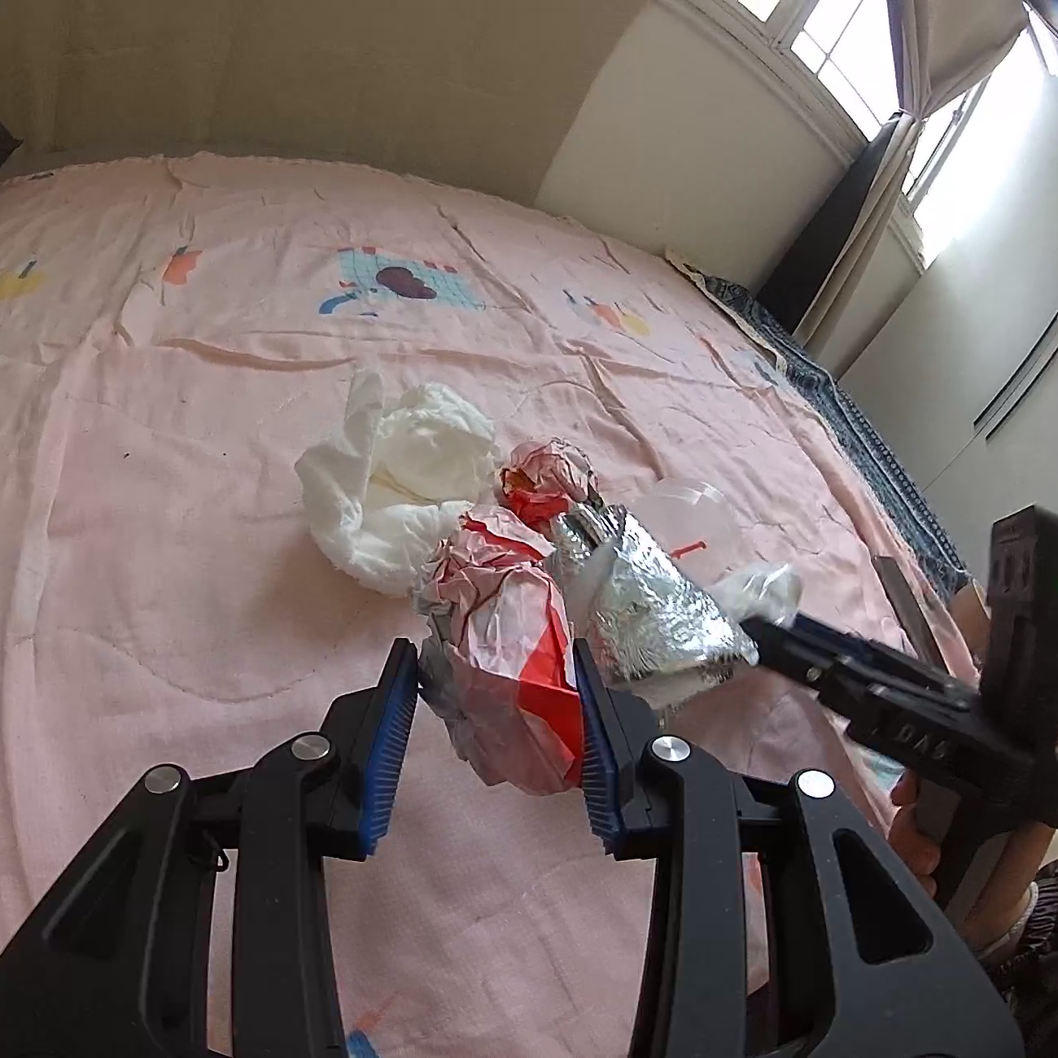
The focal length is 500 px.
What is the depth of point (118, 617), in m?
0.14
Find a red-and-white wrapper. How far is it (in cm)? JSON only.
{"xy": [495, 659], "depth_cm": 9.4}
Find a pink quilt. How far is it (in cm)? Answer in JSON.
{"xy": [83, 582], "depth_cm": 13.9}
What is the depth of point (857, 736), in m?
0.13
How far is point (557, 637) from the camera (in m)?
0.10
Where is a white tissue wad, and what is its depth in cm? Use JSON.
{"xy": [391, 483], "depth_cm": 18.3}
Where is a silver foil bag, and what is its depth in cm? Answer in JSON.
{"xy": [662, 640], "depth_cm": 15.5}
